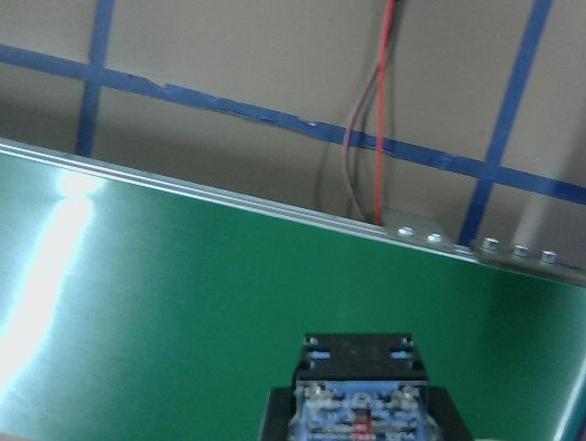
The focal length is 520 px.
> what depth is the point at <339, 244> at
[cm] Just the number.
24.3
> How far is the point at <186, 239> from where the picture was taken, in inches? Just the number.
9.8
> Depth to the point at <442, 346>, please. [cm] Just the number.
25.0
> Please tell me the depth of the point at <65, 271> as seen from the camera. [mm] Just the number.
259
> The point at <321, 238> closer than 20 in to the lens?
Yes
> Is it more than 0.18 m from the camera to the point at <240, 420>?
Yes
